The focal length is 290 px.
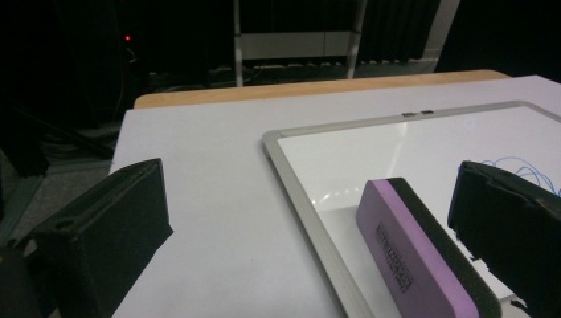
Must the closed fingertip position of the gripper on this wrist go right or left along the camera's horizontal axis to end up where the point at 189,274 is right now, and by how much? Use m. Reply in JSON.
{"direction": "left", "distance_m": 0.077}

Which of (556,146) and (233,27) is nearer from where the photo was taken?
(556,146)

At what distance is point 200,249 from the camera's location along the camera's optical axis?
0.755 ft

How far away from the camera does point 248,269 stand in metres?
0.218

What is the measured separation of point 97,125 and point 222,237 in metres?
1.364

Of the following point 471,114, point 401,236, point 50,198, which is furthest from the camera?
point 50,198

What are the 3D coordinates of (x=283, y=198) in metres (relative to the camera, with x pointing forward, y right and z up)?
(0.279, 0.003, -0.038)

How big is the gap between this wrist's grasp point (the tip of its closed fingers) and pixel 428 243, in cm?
10.8

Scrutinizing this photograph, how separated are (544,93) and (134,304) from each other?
0.709 meters

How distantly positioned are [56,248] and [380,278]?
0.676 ft

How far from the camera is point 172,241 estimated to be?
23.5cm

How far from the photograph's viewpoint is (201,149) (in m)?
0.341

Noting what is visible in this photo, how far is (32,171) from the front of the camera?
1.190 meters

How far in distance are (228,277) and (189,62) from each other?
6.020ft

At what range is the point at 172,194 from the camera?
0.279m

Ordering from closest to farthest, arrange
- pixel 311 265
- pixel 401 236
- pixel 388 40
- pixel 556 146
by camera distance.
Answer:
pixel 401 236, pixel 311 265, pixel 556 146, pixel 388 40

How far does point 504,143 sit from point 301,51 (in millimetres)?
1633

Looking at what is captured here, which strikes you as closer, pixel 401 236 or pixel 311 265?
pixel 401 236

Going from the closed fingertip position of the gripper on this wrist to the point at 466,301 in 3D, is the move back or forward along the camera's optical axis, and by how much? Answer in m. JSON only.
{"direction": "forward", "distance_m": 0.030}

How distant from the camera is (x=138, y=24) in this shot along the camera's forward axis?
1.699m

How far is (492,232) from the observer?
0.247ft

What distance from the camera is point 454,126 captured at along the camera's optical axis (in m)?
0.394

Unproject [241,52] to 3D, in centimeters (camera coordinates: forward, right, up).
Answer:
(172.6, -23.6, 64.3)

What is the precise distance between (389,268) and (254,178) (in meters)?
0.156

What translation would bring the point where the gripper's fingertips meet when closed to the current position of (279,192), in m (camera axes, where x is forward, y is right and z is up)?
(0.171, -0.010, -0.026)

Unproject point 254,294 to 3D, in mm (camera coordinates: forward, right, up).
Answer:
(203, -18, -96)
